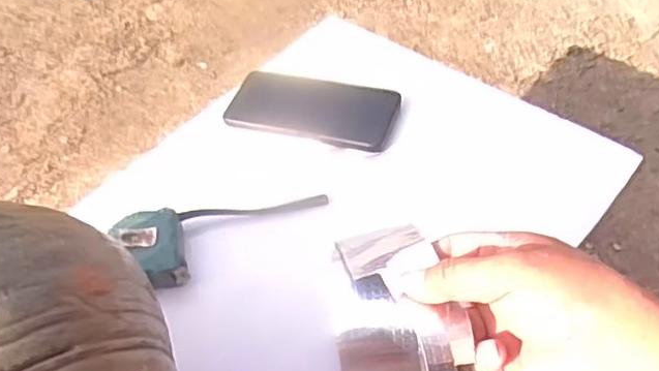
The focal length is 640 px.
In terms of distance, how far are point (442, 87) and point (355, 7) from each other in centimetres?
76.9

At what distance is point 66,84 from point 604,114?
3.273 feet

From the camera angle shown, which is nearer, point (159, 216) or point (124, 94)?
point (159, 216)

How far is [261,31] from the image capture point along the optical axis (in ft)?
4.357

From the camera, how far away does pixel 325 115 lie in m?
0.628

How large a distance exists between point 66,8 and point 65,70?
0.718 ft

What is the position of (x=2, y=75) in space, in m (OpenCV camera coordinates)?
(-0.660, -0.221, 1.286)

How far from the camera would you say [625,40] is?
120.4cm

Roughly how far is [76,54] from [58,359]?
3.862 ft

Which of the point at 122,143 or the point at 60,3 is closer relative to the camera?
the point at 122,143

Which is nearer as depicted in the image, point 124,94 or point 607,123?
point 607,123

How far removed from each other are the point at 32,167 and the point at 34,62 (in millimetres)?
307

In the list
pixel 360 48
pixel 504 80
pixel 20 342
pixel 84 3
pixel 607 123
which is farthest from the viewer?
pixel 84 3

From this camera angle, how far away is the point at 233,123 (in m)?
0.629

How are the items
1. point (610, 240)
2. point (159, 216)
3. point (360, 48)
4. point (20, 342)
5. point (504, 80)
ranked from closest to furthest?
1. point (20, 342)
2. point (159, 216)
3. point (360, 48)
4. point (610, 240)
5. point (504, 80)

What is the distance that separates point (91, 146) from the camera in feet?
3.776

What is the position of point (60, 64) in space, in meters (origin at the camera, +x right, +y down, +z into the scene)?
(-0.547, -0.246, 1.298)

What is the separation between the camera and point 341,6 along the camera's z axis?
135.7 centimetres

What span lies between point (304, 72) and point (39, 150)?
69.9 cm

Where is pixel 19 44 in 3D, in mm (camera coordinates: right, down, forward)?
(-661, -300, 1356)

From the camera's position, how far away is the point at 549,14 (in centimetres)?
127.1

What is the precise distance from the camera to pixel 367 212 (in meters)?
0.549

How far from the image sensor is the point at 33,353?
26.3 cm
